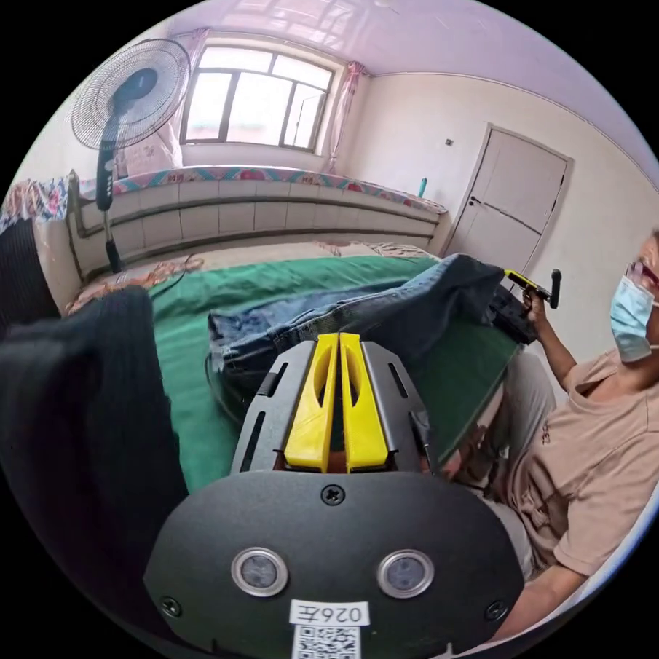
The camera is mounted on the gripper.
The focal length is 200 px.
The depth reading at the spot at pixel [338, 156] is 11 feet.
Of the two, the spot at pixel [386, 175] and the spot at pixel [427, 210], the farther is the spot at pixel [386, 175].
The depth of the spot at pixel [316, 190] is 5 feet.
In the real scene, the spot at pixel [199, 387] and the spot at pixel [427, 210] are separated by 10 feet, point to point.
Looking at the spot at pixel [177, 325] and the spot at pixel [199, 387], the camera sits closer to the spot at pixel [199, 387].
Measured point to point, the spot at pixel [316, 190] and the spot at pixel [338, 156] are 10 feet apart.
